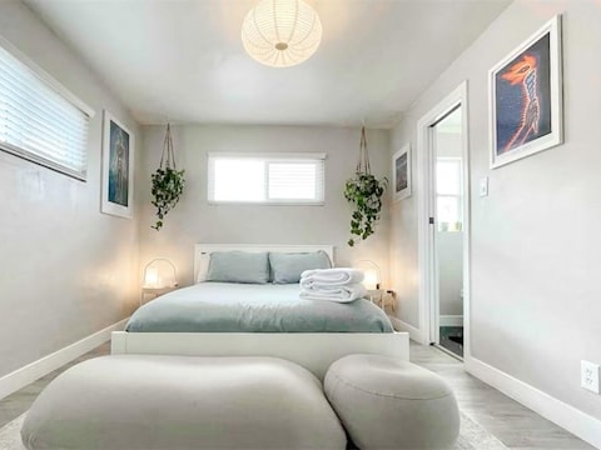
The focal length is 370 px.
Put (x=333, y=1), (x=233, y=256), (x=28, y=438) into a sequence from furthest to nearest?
(x=233, y=256), (x=333, y=1), (x=28, y=438)

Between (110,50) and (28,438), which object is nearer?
(28,438)

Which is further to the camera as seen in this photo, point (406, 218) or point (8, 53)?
point (406, 218)

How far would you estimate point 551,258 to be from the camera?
2.04 meters

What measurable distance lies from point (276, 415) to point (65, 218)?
2185 mm

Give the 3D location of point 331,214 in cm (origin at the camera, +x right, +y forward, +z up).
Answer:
(35, 455, 13)

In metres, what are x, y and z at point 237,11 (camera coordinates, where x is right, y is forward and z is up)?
(-0.40, 2.29, 1.32)

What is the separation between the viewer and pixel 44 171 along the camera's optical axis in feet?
7.77

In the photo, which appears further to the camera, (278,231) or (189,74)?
(278,231)

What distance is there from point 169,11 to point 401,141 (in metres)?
2.85

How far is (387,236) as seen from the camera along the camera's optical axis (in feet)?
15.1

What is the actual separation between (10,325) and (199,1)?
220 cm

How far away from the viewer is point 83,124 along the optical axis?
9.59ft

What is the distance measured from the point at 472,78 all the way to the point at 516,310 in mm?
1656

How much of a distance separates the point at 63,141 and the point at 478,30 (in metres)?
3.01

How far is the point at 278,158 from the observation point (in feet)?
14.8

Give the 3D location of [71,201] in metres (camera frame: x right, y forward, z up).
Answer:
(-1.75, 2.73, 0.18)

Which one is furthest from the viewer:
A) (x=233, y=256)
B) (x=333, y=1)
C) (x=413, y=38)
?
(x=233, y=256)

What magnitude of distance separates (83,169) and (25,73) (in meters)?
0.91

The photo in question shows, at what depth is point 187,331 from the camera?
205 centimetres

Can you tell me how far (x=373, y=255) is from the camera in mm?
4552

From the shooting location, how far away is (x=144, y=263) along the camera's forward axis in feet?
14.0

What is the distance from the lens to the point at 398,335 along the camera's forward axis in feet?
7.08
